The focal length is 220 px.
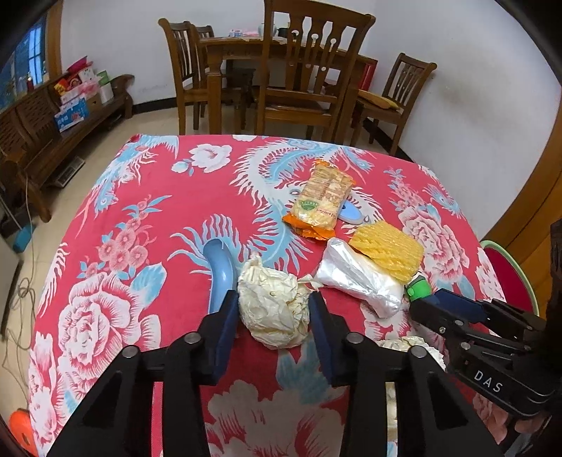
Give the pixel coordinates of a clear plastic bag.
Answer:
[358,281]

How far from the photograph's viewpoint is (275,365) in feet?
0.410

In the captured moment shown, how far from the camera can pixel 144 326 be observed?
12.7 cm

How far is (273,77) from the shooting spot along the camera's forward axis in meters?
0.758

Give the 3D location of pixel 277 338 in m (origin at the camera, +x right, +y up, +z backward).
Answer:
(0.001, -0.055, -0.113)

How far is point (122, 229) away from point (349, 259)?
8.19 inches

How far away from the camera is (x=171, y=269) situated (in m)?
0.159

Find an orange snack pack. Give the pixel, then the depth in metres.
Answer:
[321, 197], 0.196 metres

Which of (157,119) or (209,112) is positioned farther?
(157,119)

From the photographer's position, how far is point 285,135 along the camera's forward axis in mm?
1532

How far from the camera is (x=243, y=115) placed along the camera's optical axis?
1.287 meters

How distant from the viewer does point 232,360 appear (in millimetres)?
124

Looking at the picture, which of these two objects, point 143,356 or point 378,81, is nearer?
point 143,356

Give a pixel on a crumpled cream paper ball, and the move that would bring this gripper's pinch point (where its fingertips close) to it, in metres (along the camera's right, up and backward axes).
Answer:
(270,302), offset (-0.002, 0.002, 0.020)

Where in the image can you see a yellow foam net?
[386,248]

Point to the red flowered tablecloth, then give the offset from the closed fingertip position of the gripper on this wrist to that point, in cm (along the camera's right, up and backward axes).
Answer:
(148,197), offset (-14.1, 8.2, -7.5)

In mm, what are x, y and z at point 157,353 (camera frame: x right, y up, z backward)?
(-48, -46, -69)

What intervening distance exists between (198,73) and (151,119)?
918 millimetres

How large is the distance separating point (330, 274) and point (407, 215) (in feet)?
0.530

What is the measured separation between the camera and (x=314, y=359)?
0.129 meters

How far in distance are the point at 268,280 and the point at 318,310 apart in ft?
0.111

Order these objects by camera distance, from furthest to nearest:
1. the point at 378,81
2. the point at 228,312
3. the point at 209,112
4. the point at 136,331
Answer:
the point at 378,81 > the point at 209,112 > the point at 136,331 > the point at 228,312
